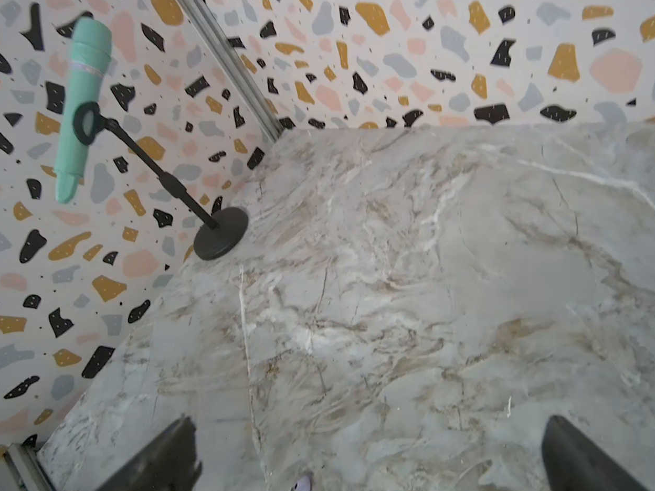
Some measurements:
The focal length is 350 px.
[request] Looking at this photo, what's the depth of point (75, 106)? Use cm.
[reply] 51.2 cm.
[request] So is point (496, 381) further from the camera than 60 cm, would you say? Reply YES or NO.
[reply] NO.
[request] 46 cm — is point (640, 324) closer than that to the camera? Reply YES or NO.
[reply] YES.
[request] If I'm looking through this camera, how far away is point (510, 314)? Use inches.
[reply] 14.5 in.
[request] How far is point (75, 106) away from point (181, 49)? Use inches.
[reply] 11.7 in.
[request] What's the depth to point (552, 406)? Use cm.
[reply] 30.5 cm.
